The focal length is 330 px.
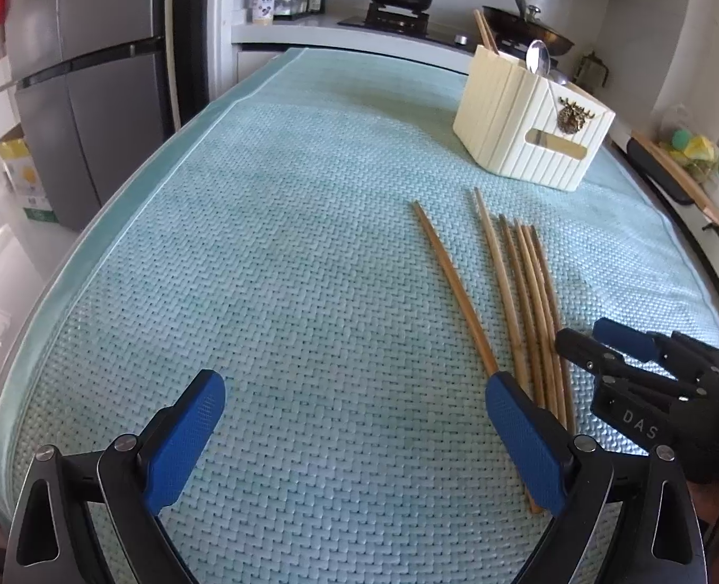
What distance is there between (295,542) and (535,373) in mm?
157

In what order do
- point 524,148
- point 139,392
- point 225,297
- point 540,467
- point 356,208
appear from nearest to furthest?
1. point 540,467
2. point 139,392
3. point 225,297
4. point 356,208
5. point 524,148

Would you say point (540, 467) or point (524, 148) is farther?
point (524, 148)

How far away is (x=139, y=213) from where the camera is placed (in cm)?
20.8

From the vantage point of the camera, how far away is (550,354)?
0.591 feet

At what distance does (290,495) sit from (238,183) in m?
0.227

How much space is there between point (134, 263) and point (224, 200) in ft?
0.280

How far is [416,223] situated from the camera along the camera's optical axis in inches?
9.58

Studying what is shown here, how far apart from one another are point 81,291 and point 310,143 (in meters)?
0.246

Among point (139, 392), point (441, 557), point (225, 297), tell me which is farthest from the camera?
point (225, 297)

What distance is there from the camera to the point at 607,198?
1.190 ft

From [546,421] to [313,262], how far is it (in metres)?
0.160

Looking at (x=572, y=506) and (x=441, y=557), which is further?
(x=441, y=557)

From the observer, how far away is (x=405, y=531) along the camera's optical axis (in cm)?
11.5

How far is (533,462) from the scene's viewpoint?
7.2cm

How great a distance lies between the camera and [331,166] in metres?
0.277

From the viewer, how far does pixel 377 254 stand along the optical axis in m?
0.217

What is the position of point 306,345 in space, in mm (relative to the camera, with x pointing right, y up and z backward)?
(-28, -28, -168)

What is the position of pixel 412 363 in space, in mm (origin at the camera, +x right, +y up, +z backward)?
(28, -38, -171)

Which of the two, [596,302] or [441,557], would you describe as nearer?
[441,557]

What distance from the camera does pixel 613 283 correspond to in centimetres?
24.8

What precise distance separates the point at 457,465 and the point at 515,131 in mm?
303

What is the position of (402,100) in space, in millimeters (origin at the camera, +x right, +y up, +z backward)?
(65, 282, -423)
